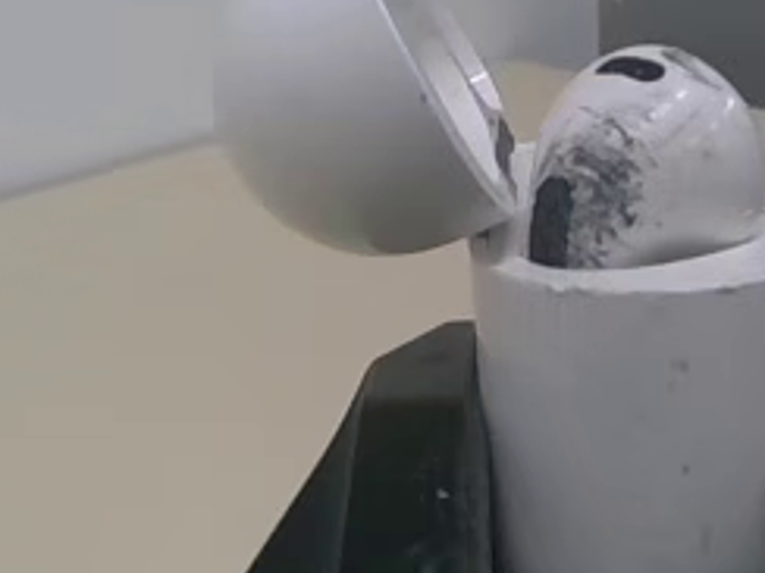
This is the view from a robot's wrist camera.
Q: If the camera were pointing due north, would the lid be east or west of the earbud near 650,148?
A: west
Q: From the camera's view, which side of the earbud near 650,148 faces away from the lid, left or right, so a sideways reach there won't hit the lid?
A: right
